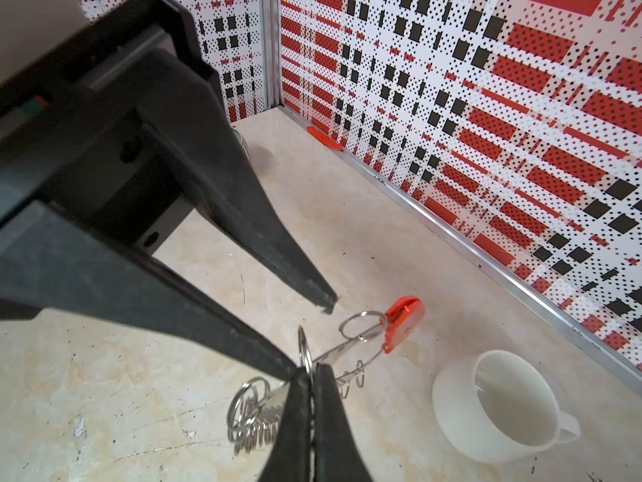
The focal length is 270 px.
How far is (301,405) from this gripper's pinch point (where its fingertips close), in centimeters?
2.2

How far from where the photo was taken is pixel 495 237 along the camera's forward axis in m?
0.502

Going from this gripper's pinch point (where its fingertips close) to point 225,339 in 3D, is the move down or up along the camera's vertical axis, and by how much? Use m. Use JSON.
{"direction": "up", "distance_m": 0.022}

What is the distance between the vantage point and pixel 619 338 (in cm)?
42.2

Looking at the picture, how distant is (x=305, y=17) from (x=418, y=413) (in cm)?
69.8

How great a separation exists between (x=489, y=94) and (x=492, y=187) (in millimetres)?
138

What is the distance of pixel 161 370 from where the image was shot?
32.3cm

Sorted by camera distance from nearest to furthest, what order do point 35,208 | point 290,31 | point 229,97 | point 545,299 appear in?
point 35,208 → point 545,299 → point 290,31 → point 229,97

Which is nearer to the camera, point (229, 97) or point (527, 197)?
point (527, 197)

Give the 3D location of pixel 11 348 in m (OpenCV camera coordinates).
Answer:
(-0.381, 0.123, 0.319)

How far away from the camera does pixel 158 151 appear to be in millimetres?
81

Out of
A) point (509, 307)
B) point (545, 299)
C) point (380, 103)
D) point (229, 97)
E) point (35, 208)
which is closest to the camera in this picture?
point (35, 208)

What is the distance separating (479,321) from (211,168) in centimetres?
44.4

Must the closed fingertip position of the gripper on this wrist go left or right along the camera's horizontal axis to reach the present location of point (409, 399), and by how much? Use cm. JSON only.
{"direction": "right", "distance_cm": 11.2}

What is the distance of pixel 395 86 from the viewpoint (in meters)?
0.500

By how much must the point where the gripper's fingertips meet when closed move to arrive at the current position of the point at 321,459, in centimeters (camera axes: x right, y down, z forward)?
(0.5, -0.4, -3.5)

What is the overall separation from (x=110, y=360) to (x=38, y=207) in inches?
14.09

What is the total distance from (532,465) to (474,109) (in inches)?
17.21

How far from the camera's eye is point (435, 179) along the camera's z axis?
0.535 meters

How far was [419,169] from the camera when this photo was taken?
55.3 cm

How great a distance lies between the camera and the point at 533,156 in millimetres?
397

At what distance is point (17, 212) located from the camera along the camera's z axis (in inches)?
2.31

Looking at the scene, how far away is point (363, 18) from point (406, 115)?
178mm

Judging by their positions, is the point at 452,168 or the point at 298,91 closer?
the point at 452,168

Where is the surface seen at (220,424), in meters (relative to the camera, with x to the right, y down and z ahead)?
(-0.112, 0.191, 0.300)

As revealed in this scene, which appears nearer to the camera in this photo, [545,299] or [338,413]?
[338,413]

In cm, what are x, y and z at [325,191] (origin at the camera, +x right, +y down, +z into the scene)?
(0.9, -9.3, 53.7)
